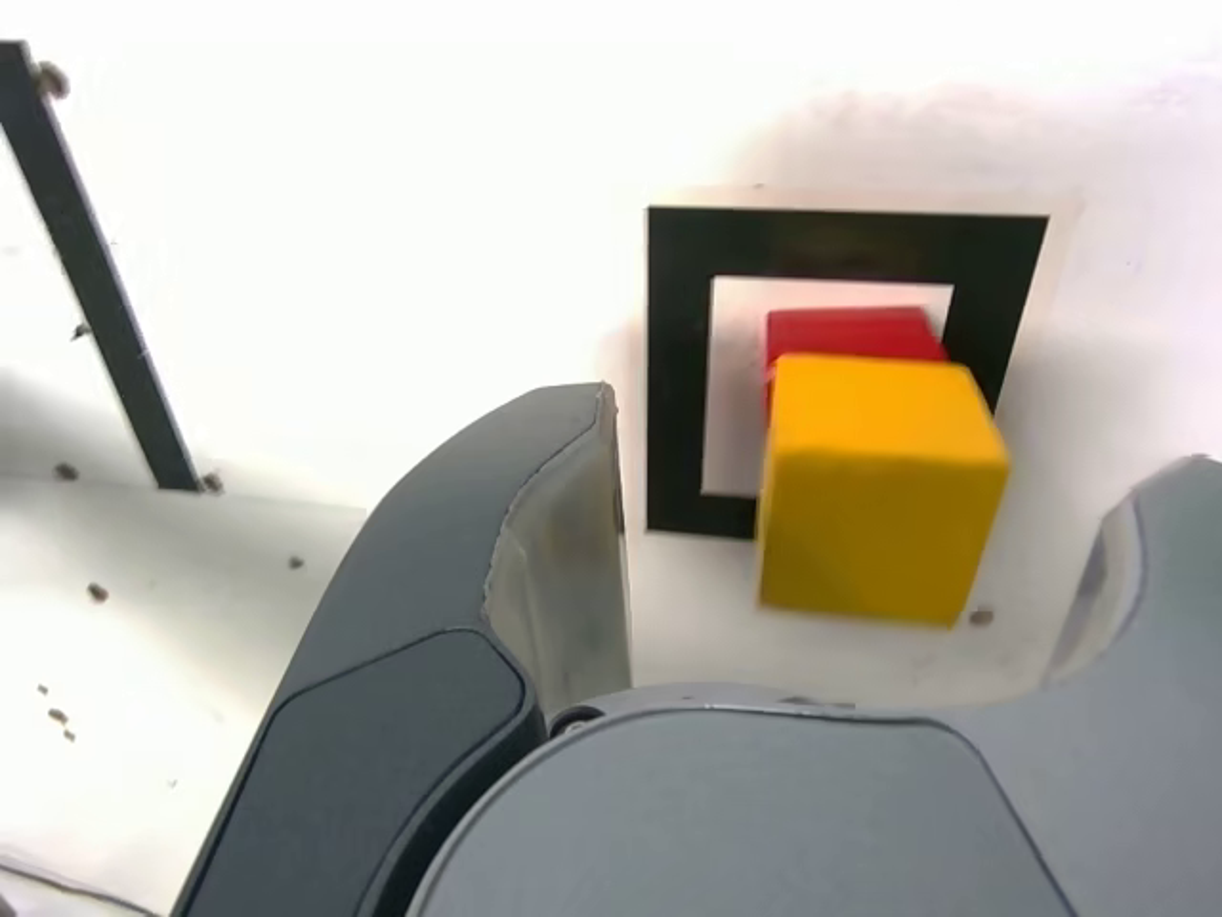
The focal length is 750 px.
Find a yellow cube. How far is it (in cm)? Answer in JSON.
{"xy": [877, 486], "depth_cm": 13.6}
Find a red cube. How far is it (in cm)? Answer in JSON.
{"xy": [854, 333], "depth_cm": 18.7}
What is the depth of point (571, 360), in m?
0.222
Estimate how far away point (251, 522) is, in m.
0.284
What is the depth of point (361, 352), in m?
0.234
